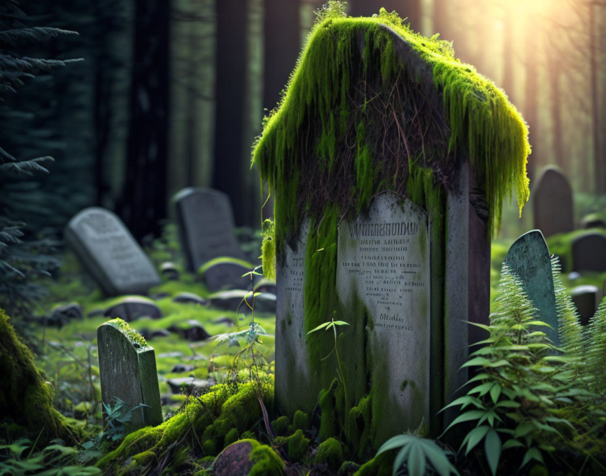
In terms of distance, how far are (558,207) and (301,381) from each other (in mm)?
9160

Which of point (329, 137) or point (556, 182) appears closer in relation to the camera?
point (329, 137)

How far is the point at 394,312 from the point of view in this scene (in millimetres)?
3695

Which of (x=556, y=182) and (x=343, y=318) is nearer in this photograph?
(x=343, y=318)

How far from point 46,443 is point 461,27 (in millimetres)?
23748

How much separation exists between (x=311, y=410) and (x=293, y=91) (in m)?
2.74

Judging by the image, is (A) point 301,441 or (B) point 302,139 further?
(B) point 302,139

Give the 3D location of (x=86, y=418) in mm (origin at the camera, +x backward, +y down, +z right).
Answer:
(-4992, 1741, -2086)

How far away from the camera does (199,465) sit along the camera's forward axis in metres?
3.67

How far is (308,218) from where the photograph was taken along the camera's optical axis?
14.8 feet

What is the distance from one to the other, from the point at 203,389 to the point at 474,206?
289cm

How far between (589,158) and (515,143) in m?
32.2

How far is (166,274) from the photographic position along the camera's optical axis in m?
12.6

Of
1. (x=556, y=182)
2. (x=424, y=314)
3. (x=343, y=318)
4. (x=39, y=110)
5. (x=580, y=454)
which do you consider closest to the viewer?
(x=580, y=454)

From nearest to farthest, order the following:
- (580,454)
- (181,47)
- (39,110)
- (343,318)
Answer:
(580,454) < (343,318) < (39,110) < (181,47)

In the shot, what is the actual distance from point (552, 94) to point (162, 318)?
20.1 m

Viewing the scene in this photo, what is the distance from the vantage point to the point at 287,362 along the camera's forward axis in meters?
4.57

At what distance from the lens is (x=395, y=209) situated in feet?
12.4

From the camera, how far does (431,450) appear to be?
272 centimetres

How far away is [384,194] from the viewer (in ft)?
12.7

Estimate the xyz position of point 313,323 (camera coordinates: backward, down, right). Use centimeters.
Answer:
(-429, 71, 9)

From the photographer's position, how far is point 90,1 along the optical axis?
17.8 m

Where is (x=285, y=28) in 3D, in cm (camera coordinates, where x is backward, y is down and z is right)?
(-1466, -591, -51)
